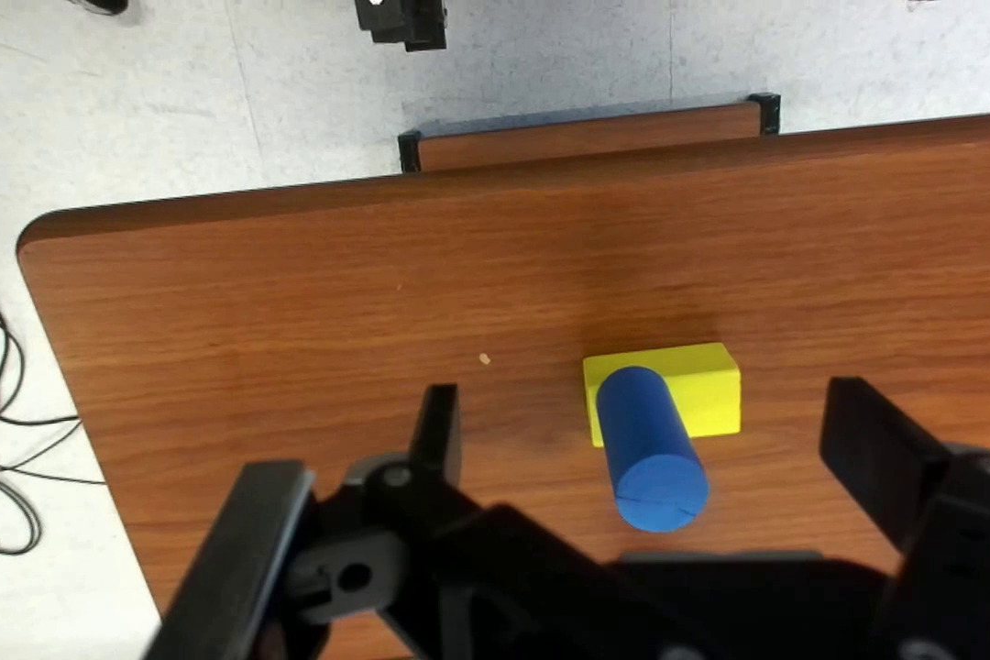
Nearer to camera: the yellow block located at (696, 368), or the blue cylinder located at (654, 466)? The blue cylinder is in front.
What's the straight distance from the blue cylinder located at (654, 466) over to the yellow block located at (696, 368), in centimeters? ~8 centimeters
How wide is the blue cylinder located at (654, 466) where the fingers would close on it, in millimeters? Approximately 25 millimeters.
